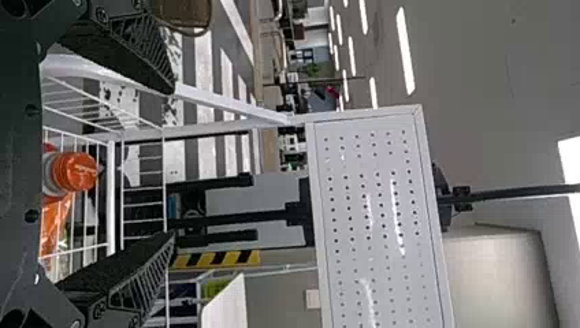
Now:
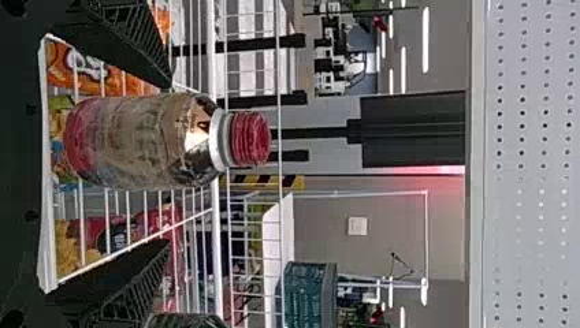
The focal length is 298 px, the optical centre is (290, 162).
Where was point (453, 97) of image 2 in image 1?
hidden
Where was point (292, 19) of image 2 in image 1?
[252, 90]
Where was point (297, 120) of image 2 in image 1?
[250, 196]
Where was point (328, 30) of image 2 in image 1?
[289, 97]
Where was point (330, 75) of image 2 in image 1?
[293, 137]
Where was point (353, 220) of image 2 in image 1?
[310, 293]
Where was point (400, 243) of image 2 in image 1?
hidden
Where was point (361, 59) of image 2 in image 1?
hidden
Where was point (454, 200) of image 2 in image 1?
hidden
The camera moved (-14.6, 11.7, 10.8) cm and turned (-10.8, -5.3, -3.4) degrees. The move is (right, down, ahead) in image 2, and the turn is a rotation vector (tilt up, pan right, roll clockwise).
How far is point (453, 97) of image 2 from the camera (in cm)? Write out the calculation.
Match in image 1: hidden, so can't triangulate
Estimated depth ≈ 126.0 cm
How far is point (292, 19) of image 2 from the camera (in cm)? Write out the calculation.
Match in image 1: (252, 90)
Lens distortion: small
Without the rotation = (252, 90) rotated by (10.8, 5.3, 3.4) degrees = (285, 26)
Parallax in x = 285 - 292 = -7 px, too small to triangulate
Estimated depth ≈ 617.1 cm
